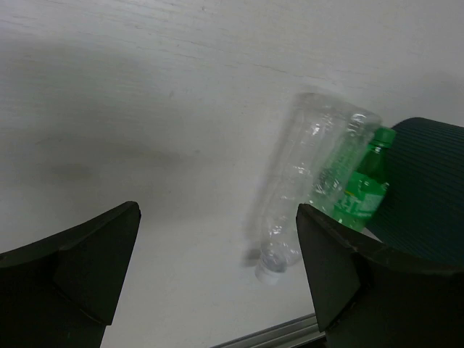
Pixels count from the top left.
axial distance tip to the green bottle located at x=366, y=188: 9.7 cm
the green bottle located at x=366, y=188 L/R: right
